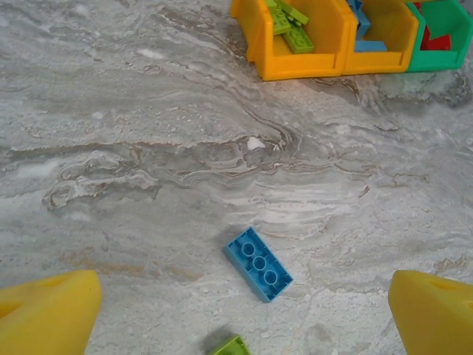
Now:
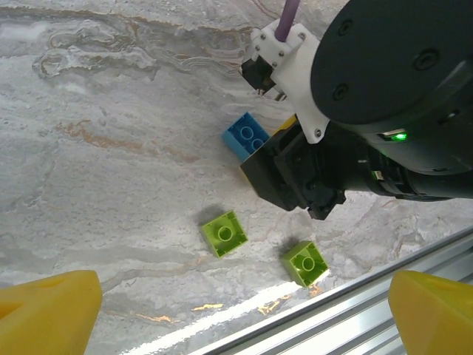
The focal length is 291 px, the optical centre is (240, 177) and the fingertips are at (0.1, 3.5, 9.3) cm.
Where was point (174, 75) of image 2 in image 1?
[175, 191]
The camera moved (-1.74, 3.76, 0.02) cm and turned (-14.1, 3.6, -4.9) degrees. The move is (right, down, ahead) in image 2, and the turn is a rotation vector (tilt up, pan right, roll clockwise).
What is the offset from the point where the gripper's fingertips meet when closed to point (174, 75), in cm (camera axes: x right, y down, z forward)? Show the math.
In image 1: (175, 191)
Lens distortion: small
Corrected for the turn = (175, 191) rotated by (14.1, -3.6, 4.9) degrees = (156, 112)
Parallax in y = 112 − 75 = 37 px
Pixels from centre = 112 − 177 = -65 px
Depth = (focal length × move down − pixels from centre × move ahead) / parallax = (291 × 3.76 − (-65) × 0.02) / 37 = (1094.16 − (-1.3)) / 37 = 1095.46 / 37 = 29.6 cm
Right of the camera ≈ -6.7 cm
Down from the camera ≈ -10.5 cm
From the fingertips = (right, down, depth) − fingertips = (-6.7, -10.5, 29.6) − (0.1, 3.5, 9.3) = (-6.8, -14.0, 20.3) cm
Between the fingers? no
